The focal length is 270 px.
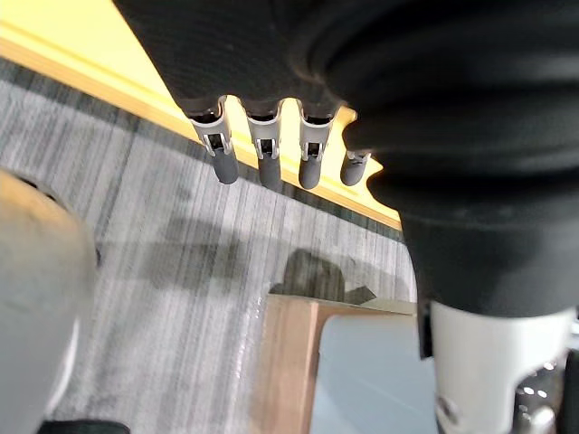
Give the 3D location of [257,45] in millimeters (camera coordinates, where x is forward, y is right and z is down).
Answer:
(60, -9, -39)

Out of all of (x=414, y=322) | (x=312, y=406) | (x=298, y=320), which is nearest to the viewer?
(x=414, y=322)

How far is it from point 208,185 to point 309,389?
0.452 meters

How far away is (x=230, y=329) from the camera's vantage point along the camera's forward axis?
1.951ft

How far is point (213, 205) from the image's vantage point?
60.3 centimetres

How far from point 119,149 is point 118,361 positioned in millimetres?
384

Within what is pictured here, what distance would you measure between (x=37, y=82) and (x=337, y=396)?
729 mm

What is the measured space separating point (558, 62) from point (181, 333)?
617 mm

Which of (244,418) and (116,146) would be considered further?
(244,418)

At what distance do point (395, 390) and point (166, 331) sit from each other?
0.416m

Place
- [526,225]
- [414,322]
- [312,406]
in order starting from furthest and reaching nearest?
[312,406] → [414,322] → [526,225]

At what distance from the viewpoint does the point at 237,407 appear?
583mm

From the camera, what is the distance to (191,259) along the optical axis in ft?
1.859

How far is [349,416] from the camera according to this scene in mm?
410

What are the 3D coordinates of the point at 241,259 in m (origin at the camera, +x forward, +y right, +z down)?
(0.626, -0.130, 0.077)

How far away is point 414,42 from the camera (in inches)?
1.62

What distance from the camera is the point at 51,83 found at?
1.547 ft

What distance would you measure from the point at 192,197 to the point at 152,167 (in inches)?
3.66

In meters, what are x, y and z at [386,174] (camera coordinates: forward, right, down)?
(0.062, 0.020, -0.012)

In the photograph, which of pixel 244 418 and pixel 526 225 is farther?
pixel 244 418

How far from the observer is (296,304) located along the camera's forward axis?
0.582m

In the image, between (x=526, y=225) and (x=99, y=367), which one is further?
(x=99, y=367)

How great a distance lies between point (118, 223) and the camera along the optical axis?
50.3cm
